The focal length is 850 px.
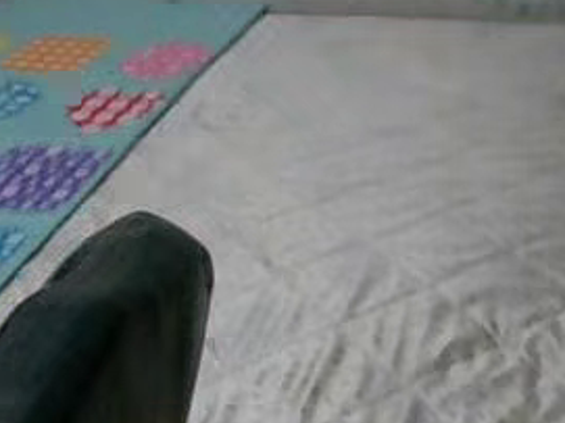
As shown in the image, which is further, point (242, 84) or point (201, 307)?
point (242, 84)

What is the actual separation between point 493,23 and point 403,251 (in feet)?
2.153

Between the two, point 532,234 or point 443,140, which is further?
point 443,140

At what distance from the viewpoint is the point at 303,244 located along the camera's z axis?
846mm

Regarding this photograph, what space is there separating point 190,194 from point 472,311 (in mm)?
362

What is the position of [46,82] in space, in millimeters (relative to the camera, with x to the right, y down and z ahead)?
(-319, -177, 1241)

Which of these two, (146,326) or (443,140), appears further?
(443,140)

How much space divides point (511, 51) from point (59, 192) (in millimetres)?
669

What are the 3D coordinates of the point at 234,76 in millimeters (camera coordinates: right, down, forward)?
(-64, -190, 1231)

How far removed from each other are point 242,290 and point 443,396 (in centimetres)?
23.0

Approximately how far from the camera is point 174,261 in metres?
0.092

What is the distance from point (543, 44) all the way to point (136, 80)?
595 millimetres

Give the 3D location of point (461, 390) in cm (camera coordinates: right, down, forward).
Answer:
(13.8, 13.9, 64.3)

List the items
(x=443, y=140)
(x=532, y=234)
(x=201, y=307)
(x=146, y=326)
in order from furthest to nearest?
(x=443, y=140)
(x=532, y=234)
(x=201, y=307)
(x=146, y=326)

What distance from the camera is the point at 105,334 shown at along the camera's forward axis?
0.243 feet

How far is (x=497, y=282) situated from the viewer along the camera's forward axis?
29.79 inches

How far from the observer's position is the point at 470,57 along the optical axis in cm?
123.1

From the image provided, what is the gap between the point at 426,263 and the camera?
795 mm

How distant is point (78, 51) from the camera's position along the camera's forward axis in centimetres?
133.2

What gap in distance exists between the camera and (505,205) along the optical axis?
2.851 ft

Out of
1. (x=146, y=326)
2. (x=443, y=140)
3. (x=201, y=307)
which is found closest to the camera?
(x=146, y=326)

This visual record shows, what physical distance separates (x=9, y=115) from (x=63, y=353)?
114.2 centimetres

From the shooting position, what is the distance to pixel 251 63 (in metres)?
1.265
